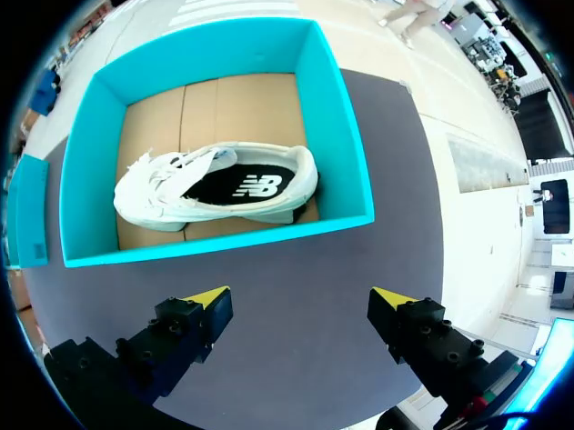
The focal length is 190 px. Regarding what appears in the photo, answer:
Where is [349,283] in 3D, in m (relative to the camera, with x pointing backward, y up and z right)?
(-0.297, -0.115, 0.105)

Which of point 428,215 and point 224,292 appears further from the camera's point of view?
point 428,215

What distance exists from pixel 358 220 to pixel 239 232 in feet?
0.577

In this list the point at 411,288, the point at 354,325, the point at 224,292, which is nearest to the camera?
the point at 224,292

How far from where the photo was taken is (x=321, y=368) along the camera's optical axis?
28.2 cm

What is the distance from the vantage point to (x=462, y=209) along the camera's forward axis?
1.301 meters

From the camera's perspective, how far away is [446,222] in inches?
49.03

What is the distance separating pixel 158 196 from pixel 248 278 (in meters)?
0.175

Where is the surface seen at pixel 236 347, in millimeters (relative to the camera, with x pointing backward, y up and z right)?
(-263, -225, -90)

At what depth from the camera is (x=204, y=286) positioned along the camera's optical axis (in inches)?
10.35

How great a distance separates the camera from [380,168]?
32.1 cm

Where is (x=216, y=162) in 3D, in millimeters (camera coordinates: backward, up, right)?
(-191, 57, -77)

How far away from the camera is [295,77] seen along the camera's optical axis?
0.968 ft

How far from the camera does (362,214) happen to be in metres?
0.167

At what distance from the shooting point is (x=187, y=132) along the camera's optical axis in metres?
0.266

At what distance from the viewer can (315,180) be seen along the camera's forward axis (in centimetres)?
17.9

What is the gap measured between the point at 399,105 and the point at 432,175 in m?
0.186

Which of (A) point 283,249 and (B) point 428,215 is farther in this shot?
(B) point 428,215

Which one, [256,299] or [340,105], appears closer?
[340,105]

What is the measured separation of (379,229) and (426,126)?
1696 millimetres

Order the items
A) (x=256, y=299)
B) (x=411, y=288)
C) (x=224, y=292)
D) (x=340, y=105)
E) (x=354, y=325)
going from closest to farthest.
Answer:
(x=224, y=292), (x=340, y=105), (x=256, y=299), (x=354, y=325), (x=411, y=288)

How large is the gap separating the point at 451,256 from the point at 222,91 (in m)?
1.977

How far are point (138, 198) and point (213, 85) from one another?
243 mm
